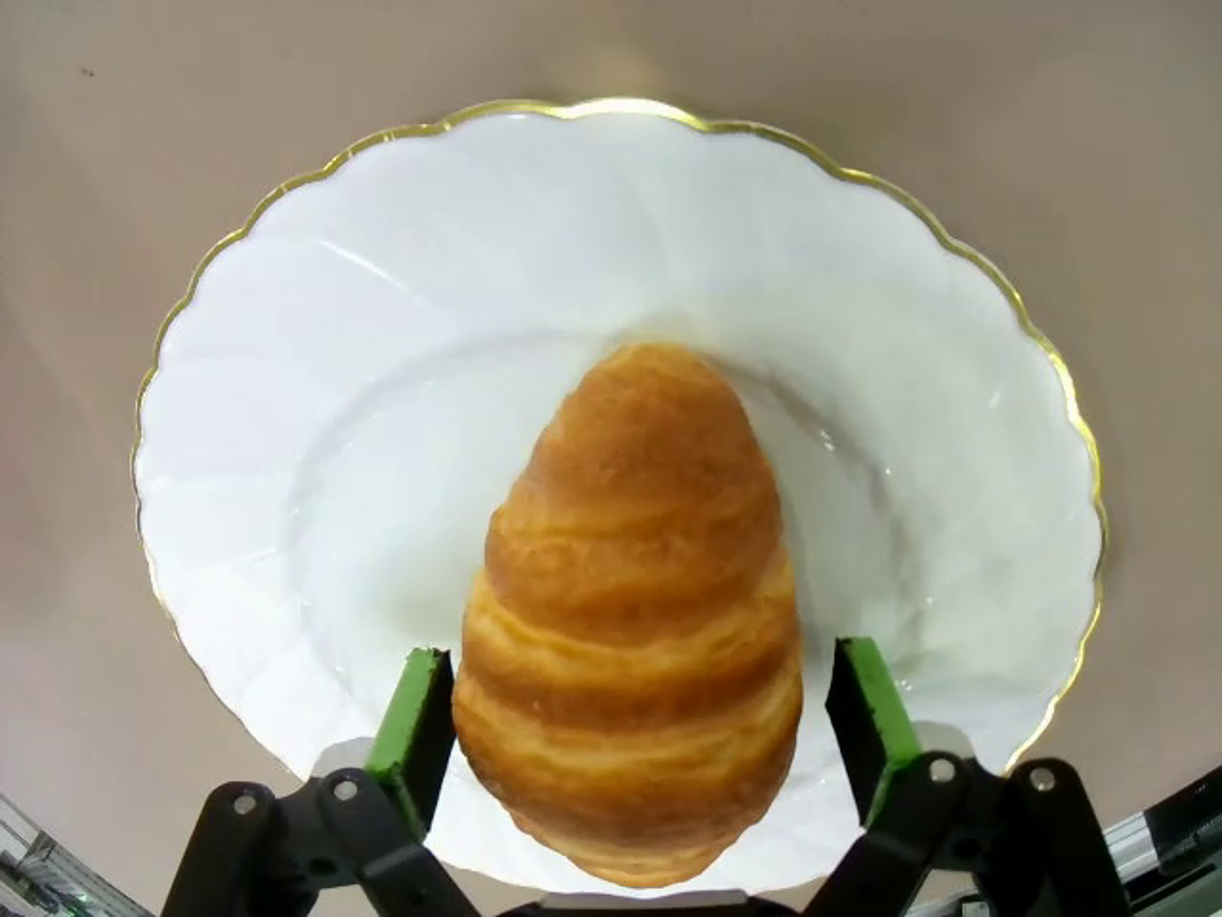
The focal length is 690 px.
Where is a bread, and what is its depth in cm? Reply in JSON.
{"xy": [631, 686], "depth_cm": 10.4}
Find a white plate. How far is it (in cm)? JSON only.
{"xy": [371, 352], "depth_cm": 11.4}
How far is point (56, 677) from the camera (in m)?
0.219
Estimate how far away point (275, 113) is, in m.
0.103
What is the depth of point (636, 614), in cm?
10.2
